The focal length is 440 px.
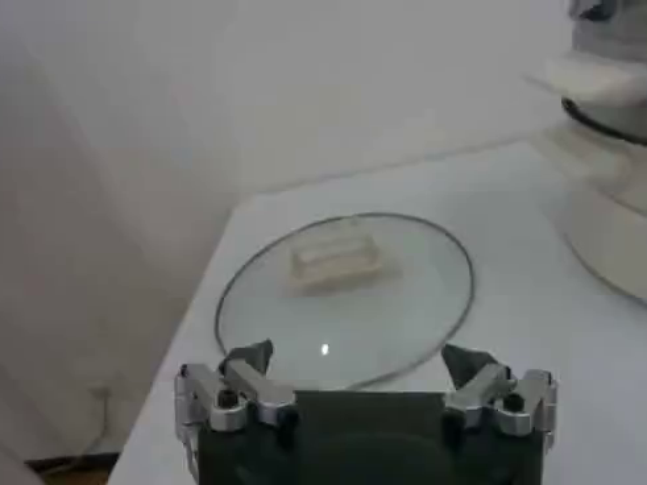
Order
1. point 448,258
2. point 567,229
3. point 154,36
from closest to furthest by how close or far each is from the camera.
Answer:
point 567,229 → point 448,258 → point 154,36

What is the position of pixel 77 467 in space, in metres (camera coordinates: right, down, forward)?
(-0.759, 0.693, 1.355)

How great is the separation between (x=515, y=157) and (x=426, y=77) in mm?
173

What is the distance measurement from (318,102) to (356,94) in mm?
59

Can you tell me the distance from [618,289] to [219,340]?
0.383 metres

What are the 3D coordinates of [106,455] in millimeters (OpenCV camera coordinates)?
(-648, 635, 1309)

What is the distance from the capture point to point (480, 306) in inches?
15.98

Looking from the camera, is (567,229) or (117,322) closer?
(567,229)

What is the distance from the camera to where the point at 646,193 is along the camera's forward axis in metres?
0.302

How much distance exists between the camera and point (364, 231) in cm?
46.8

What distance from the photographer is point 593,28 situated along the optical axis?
0.971ft

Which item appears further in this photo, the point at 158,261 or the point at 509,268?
the point at 158,261

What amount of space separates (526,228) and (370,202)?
0.715 ft

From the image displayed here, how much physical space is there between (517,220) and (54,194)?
0.779m

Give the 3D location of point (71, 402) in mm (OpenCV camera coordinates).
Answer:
(-672, 428, 1175)

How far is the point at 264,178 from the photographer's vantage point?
2.424 feet

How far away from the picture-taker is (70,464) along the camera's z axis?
4.451 ft

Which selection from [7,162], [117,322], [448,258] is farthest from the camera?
[117,322]

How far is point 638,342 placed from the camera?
1.081ft

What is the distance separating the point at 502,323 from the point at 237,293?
0.296 metres

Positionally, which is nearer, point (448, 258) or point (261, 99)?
point (448, 258)

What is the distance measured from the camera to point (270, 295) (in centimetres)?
49.8

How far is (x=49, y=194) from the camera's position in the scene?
31.65 inches
